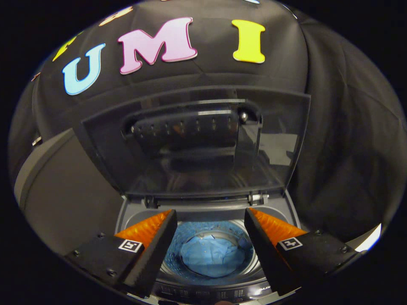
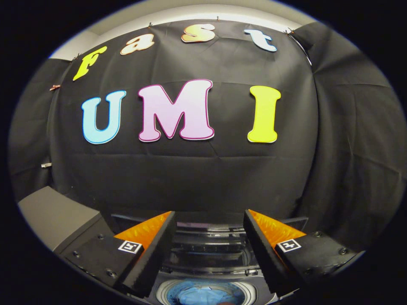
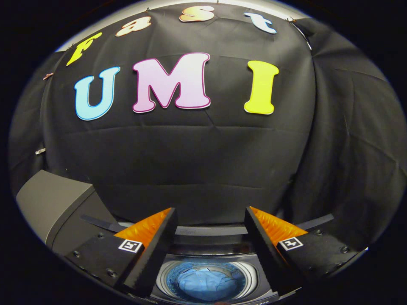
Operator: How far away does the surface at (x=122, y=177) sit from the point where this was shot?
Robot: 26.0 inches
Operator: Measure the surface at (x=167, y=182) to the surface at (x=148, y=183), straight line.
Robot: 4.1 inches
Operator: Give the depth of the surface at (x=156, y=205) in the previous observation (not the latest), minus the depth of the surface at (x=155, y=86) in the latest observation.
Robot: 10.1 inches
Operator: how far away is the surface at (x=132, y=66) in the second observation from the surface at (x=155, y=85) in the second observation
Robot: 10.3 inches
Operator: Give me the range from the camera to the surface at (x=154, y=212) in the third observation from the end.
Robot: 10.5 inches
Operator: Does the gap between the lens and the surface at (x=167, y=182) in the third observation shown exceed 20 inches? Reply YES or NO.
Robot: YES
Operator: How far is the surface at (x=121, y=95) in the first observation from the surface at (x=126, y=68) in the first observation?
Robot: 7.3 inches
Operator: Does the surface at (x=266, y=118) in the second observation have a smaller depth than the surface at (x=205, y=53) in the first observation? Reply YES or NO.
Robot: NO
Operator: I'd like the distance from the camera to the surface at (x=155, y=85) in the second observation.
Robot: 25.2 inches
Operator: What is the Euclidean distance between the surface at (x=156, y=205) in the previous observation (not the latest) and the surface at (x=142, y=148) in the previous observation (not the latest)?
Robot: 15.8 inches
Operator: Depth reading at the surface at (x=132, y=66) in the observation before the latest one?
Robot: 23.8 inches
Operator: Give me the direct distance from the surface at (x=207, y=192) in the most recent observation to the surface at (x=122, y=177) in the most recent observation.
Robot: 18.7 inches
